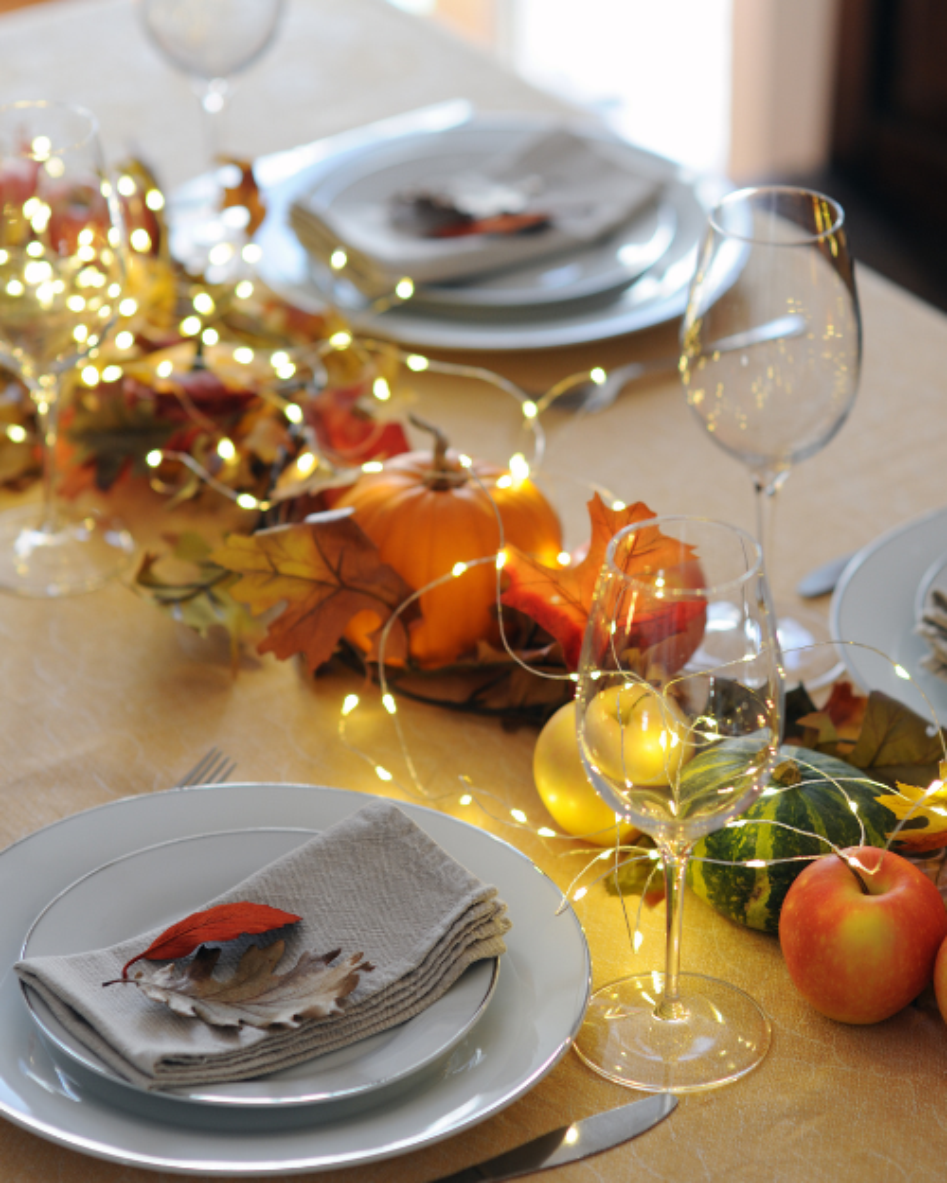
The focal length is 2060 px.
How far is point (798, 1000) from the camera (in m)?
0.885
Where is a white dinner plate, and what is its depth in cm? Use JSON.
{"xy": [182, 894], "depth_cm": 89.7}
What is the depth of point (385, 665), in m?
1.091
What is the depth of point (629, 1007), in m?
0.873
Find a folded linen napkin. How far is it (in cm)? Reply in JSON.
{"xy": [338, 911], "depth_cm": 87.1}
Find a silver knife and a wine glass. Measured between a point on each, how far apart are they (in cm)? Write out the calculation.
Silver knife: pixel (571, 1142), depth ~ 81.8 cm
Wine glass: pixel (678, 773), depth ~ 80.8 cm
Difference across the image ~ 15.4 cm
Depth difference = 81.8 - 80.8 = 1.0 cm
Total distance = sqrt(difference across the image**2 + depth difference**2) = sqrt(15.4**2 + 1.0**2) = 15.4 cm
